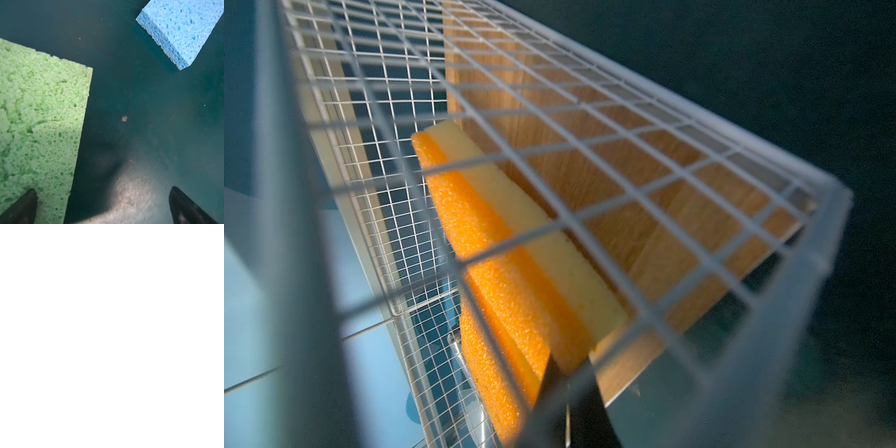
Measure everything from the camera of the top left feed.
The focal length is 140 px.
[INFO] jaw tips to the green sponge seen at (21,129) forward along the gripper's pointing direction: 1.3cm.
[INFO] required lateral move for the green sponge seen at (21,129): Left.
